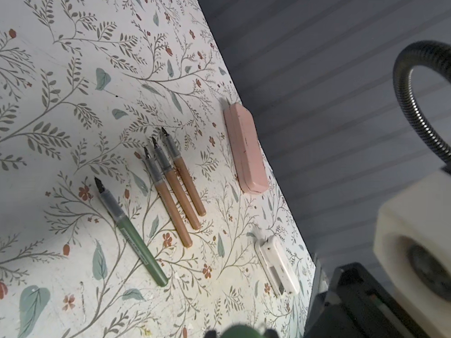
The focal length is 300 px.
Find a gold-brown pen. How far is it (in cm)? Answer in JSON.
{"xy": [173, 147], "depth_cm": 39.4}
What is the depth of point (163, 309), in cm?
30.6
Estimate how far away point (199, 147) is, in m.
0.466
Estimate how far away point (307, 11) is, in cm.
64.7
